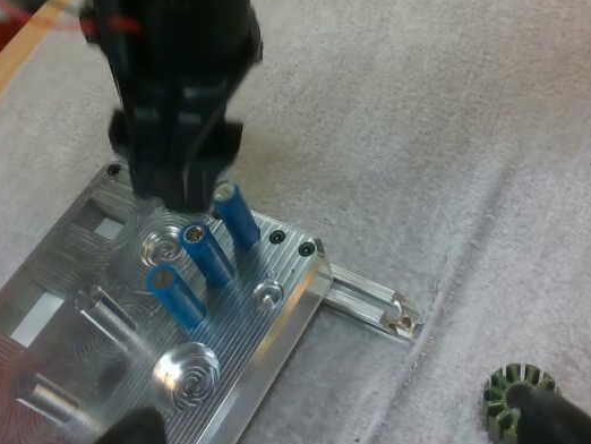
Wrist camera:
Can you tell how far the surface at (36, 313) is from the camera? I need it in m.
0.45 m
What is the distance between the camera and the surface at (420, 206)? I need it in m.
0.49 m
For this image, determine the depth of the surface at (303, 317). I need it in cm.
42 cm
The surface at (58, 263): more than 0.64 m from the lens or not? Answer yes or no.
No
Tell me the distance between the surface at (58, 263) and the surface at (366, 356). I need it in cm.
21 cm
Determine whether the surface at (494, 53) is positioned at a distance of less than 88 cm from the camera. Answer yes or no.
Yes
